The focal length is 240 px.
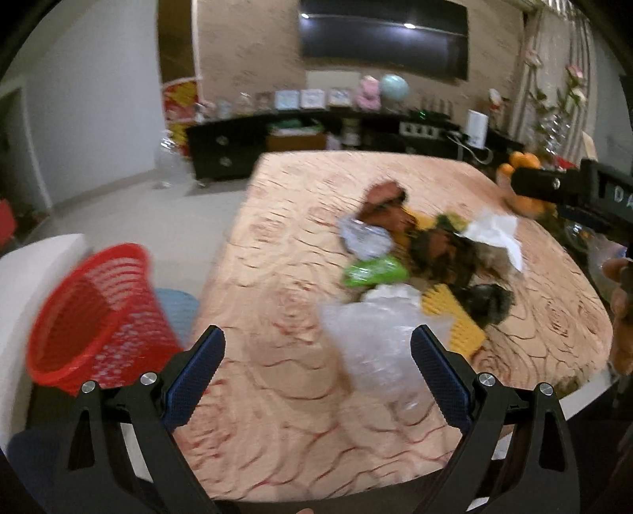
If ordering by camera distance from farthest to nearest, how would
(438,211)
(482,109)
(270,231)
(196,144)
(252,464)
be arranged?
(482,109) → (196,144) → (438,211) → (270,231) → (252,464)

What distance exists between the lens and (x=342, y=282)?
0.272m

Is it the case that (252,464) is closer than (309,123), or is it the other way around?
(252,464)

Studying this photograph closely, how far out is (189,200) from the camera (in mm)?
1337

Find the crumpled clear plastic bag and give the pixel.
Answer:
(376, 348)

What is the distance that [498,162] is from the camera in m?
1.225

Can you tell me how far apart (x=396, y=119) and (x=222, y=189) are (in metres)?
1.133

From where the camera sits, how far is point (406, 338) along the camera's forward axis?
0.506ft

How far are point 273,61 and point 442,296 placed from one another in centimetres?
181.5

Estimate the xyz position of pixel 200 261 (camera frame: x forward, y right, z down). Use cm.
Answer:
(91.6, -46.9, -0.7)

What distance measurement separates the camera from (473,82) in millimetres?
1243

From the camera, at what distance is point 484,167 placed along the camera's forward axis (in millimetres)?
1256

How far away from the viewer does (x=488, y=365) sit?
181 mm

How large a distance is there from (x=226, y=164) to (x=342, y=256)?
131.9 centimetres

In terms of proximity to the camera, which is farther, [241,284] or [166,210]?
[166,210]

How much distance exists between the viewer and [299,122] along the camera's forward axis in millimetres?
1287

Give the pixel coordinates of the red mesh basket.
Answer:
(98, 316)

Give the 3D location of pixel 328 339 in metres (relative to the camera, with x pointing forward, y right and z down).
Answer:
(0.218, 0.011, 0.069)

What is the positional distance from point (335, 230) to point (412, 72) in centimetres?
176.6
